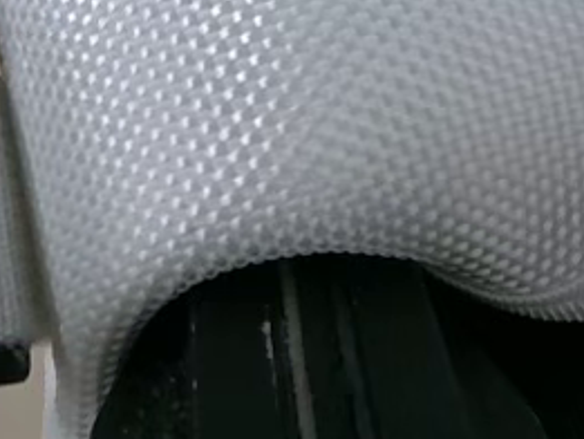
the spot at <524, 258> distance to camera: 7.4 cm
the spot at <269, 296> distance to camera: 6.6 cm
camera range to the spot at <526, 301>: 7.8 cm
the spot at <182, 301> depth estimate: 6.8 cm
